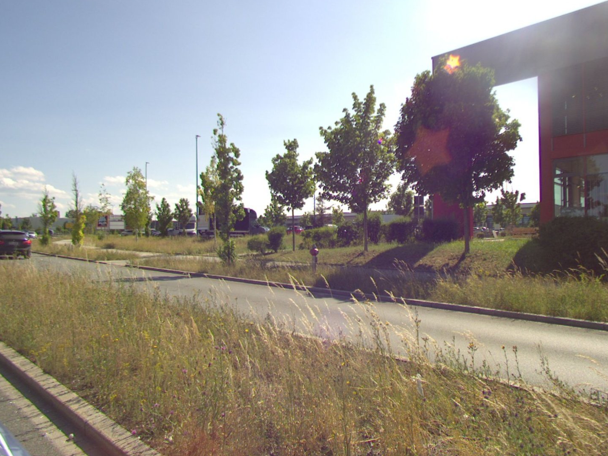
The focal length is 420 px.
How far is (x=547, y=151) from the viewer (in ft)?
69.4

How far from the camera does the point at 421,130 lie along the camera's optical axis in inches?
606

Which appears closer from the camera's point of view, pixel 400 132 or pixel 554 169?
pixel 400 132

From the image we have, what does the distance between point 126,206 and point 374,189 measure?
27136 mm

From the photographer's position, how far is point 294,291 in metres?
11.8

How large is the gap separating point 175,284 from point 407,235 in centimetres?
1547

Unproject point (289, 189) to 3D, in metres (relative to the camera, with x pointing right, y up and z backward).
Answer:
(-0.75, 2.06, -23.25)

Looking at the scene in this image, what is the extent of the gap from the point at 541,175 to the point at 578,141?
2.30 metres

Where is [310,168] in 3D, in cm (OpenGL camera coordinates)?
(39, 325, -2386)

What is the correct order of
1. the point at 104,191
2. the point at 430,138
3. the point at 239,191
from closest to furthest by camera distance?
the point at 430,138, the point at 239,191, the point at 104,191

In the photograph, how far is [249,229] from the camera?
147ft

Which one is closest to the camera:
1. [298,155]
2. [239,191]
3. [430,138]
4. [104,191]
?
[430,138]

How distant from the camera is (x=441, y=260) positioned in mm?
17171

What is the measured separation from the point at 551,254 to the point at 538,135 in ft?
35.1

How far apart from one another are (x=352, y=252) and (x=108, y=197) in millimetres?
39101

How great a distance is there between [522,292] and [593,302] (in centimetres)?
131

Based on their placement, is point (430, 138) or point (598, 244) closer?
point (598, 244)

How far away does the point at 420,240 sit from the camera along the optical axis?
24.5 m

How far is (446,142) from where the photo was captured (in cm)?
1498

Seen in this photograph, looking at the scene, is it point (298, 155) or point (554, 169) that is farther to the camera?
point (298, 155)

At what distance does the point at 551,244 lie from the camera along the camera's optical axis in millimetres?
13706

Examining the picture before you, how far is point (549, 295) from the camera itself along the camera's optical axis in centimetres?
879

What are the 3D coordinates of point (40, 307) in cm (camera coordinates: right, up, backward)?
(-438, -129, -741)
